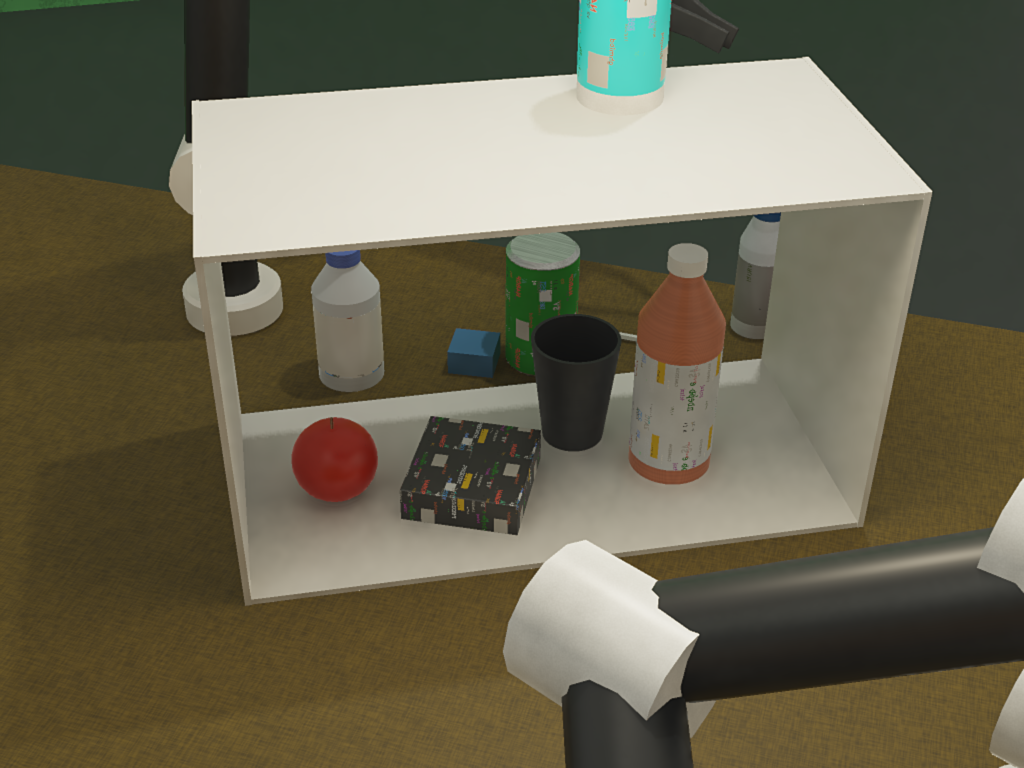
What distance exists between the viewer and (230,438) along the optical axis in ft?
3.212

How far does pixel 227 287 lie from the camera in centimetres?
131.5

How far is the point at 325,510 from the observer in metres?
1.118

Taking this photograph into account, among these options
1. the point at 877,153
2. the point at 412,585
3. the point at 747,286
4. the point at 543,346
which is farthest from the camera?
the point at 747,286

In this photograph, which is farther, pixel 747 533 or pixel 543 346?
pixel 543 346

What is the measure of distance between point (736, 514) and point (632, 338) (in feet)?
0.856

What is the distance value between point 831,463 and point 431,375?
370 mm

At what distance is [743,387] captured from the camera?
1.259 m

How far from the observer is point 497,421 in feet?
3.987

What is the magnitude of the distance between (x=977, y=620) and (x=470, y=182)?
484 mm

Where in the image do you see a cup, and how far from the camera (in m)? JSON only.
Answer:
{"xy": [574, 384], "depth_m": 1.130}

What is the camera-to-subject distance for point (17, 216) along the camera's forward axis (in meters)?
1.517

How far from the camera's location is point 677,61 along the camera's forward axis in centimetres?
349.0

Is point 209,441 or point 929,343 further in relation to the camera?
point 929,343

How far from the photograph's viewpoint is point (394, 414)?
122.2 cm

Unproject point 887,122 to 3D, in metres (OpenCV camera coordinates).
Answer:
(0.869, -0.605, 3.209)

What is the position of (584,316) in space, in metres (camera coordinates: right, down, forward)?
(0.061, -0.057, 1.172)

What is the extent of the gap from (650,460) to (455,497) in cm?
16.9
